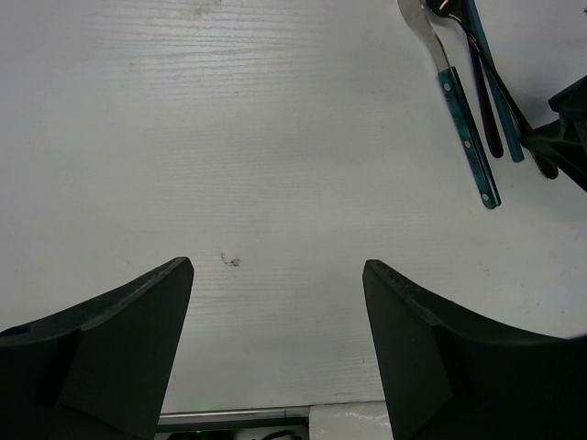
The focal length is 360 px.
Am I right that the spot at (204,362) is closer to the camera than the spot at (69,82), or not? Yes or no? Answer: No
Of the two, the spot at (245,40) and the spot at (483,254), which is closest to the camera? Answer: spot at (245,40)
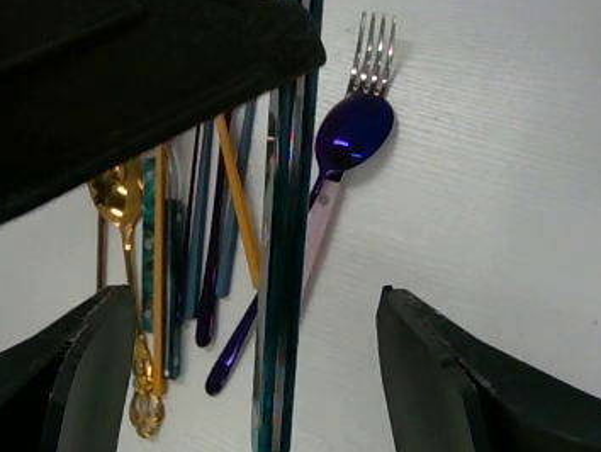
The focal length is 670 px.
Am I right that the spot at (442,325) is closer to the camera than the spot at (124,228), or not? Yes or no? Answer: Yes
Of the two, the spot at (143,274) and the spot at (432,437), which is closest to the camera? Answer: spot at (432,437)
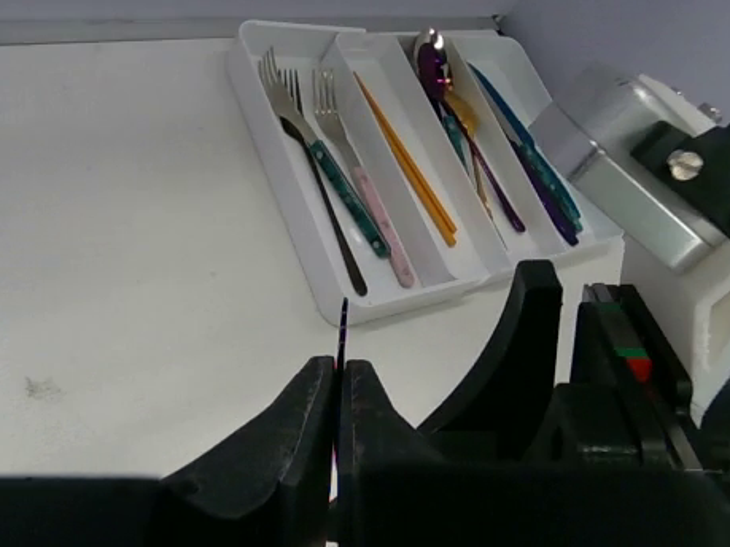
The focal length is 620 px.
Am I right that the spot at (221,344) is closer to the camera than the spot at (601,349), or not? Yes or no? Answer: No
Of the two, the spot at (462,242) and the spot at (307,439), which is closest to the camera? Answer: spot at (307,439)
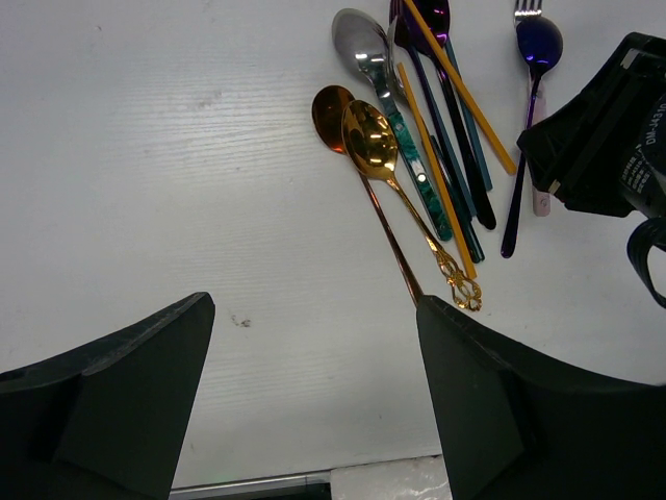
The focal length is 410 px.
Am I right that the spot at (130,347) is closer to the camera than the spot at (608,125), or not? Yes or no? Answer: Yes
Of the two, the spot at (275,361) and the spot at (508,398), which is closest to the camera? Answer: spot at (508,398)
